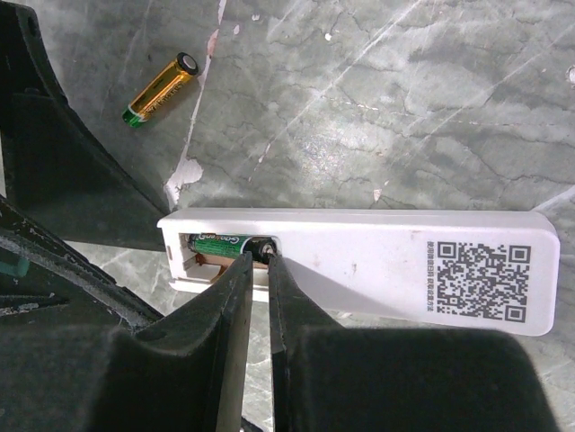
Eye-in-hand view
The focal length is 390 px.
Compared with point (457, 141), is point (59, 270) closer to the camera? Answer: yes
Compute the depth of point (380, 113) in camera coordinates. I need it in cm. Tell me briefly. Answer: The camera is 13.7 centimetres from point (380, 113).
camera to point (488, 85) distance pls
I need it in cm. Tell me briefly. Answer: Close to 12.1 centimetres.
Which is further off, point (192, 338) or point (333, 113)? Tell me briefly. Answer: The more distant is point (333, 113).
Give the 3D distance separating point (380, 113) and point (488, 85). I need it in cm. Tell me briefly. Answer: Straight line: 3.4 centimetres.
